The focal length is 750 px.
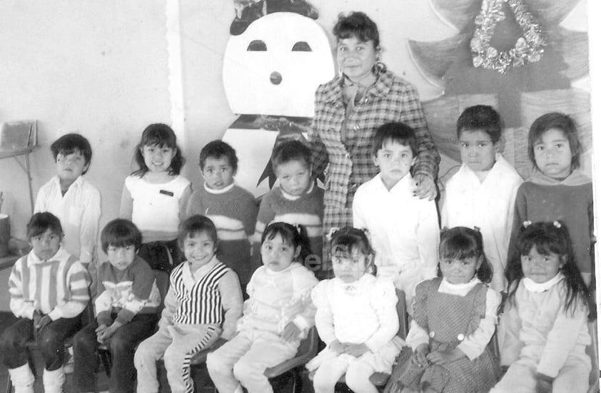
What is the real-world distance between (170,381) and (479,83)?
1.31 m

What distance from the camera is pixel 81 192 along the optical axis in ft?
9.20

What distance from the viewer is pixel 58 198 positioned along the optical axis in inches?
111

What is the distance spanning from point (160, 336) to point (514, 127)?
1.27 m

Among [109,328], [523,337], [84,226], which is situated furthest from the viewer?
[84,226]

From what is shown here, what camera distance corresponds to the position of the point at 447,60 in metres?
2.38

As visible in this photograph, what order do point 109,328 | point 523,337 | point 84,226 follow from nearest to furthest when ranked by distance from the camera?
point 523,337 → point 109,328 → point 84,226

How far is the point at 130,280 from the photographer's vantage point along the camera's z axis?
2.47 m

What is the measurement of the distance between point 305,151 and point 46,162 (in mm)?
1182

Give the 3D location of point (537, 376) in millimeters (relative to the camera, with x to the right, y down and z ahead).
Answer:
(619, 471, 1961)

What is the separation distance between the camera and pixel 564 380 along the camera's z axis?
1.93 m

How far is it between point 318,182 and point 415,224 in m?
0.54

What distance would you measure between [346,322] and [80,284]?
967mm

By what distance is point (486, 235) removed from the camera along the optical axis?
2.25 meters

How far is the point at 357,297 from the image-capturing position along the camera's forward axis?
213 centimetres

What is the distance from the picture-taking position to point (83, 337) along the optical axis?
2.37 m

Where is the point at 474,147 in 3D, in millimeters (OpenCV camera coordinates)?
(521, -148, 2256)

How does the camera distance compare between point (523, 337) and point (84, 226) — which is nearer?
point (523, 337)

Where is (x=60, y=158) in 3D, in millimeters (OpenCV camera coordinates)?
(-898, -141, 2812)

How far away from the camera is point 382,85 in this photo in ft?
7.47

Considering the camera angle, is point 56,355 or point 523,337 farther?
point 56,355

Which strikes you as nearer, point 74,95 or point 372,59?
point 372,59

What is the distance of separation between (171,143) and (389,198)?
891 mm
